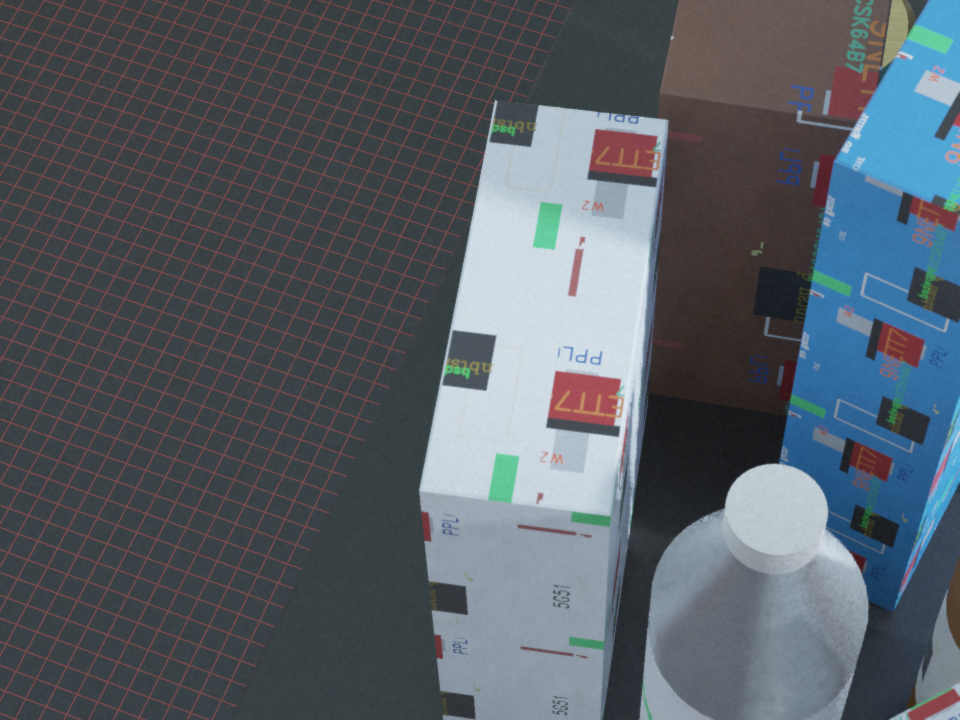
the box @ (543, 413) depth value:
72.5 centimetres
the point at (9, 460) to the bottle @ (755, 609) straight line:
124.7 centimetres
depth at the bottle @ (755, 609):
70.6 centimetres
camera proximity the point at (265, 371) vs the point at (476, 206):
the point at (476, 206)
